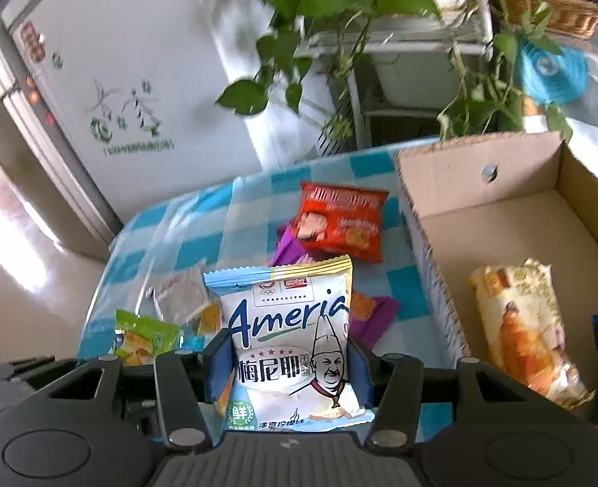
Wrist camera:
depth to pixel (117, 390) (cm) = 7
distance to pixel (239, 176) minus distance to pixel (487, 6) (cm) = 22
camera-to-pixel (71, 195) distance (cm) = 74
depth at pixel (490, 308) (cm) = 20
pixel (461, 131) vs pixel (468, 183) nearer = pixel (468, 183)
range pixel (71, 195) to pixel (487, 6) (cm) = 92
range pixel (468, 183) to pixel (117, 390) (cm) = 33
